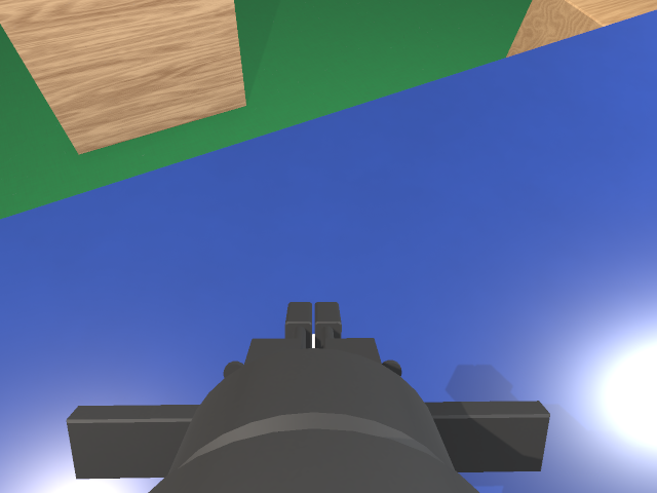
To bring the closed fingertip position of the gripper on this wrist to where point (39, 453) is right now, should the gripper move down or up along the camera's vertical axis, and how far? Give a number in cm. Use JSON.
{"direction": "down", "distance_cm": 9.7}

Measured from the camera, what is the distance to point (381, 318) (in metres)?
0.321

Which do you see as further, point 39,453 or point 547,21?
point 547,21

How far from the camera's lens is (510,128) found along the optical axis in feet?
1.471

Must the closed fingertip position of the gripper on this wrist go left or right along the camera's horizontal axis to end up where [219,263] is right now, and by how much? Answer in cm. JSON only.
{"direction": "left", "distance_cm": 8.2}

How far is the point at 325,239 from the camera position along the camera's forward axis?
14.03 inches

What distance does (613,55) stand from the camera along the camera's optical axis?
21.14 inches

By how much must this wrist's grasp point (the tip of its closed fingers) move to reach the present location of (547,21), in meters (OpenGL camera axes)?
(0.701, 0.744, -1.175)

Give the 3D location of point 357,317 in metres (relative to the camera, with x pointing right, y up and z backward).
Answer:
(0.022, -0.054, -0.320)

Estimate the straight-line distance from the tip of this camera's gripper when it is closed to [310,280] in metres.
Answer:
0.174

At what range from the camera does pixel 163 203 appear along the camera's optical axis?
36.5 cm

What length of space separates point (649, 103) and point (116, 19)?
126.0cm

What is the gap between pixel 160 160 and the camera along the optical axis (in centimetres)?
143.9

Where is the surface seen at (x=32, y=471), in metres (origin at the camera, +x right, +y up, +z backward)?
(-0.178, -0.135, -0.253)

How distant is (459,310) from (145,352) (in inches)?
9.23

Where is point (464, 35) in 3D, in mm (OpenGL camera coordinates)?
(640, 993, -1983)

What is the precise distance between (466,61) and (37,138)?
68.18 inches

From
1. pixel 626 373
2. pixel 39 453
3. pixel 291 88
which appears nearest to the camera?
pixel 39 453

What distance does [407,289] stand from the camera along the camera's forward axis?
0.336m

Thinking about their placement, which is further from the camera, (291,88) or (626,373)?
(291,88)

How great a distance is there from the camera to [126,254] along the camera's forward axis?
33.6 centimetres

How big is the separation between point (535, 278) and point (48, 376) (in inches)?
14.58

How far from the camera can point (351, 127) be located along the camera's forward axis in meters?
0.433

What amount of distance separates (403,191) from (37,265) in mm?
309

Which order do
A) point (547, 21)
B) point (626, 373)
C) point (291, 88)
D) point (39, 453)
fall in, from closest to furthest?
point (39, 453) → point (626, 373) → point (547, 21) → point (291, 88)

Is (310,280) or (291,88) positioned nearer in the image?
(310,280)

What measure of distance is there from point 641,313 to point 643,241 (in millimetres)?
77
